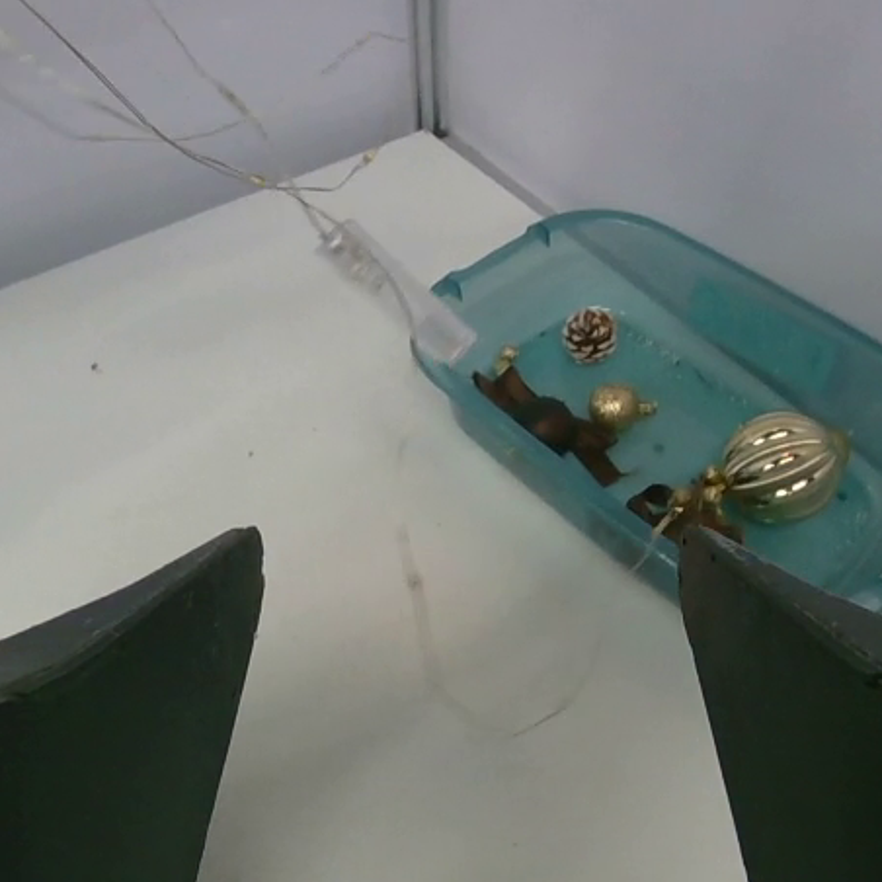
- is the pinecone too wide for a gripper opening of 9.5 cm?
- No.
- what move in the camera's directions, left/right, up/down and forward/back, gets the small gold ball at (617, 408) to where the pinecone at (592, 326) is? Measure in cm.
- 1.2 cm to the left, then 6.8 cm up, then 4.2 cm forward.
